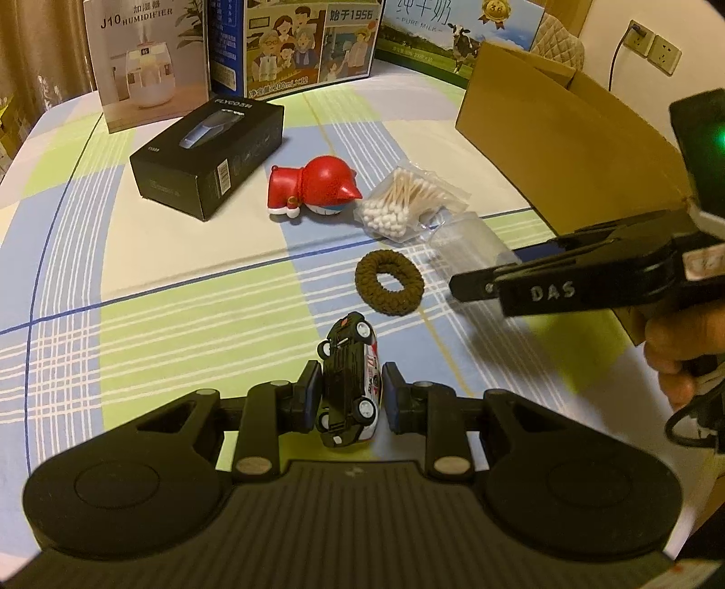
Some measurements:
In terms of distance to the camera, which is greater: the spot at pixel (105,112) or the spot at pixel (483,405)? Reply in plain English.
=> That would be the spot at pixel (105,112).
Taking the spot at pixel (308,238) as the reference, how far behind it is the spot at pixel (175,89) in depth? Reply in plain English.
=> It's 50 mm farther away.
Estimate how far the spot at pixel (96,157) lies from the spot at pixel (308,238) in the physical scene. Reply in plain English.
=> 280 mm or so.
I need to know if the spot at pixel (237,144) is closer than 430 mm to the camera. True or false?
=> true
Find the distance between the spot at pixel (96,157) and the camera. Reply in plain English.
=> Its depth is about 278 mm.
Work out how far the spot at pixel (434,198) is from the camera's viewpoint. Reply in plain English.
=> It's 279 mm away.
